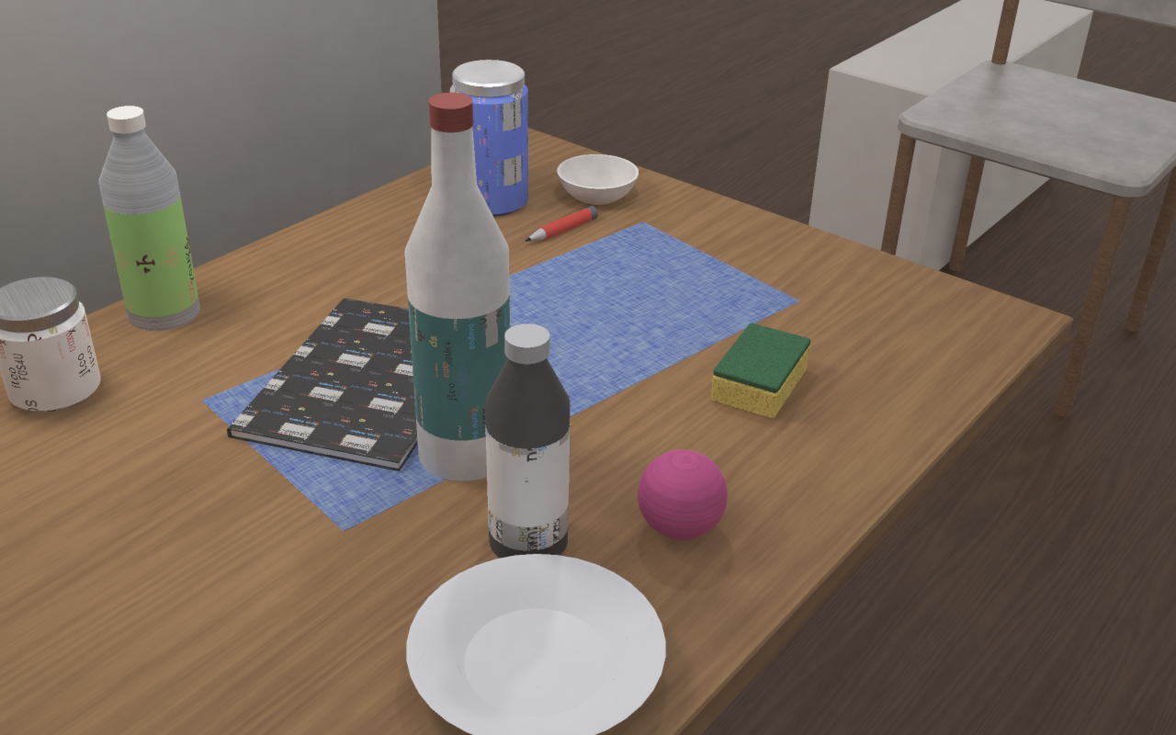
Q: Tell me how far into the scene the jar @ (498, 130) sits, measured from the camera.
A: around 51 inches
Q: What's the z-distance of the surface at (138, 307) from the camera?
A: around 45 inches
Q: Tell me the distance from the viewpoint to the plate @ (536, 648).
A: around 33 inches
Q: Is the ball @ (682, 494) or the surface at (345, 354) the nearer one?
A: the ball @ (682, 494)
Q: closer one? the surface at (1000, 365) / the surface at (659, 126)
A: the surface at (1000, 365)
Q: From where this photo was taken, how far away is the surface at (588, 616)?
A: around 34 inches
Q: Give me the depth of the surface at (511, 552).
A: around 35 inches
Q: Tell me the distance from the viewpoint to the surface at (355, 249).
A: around 51 inches
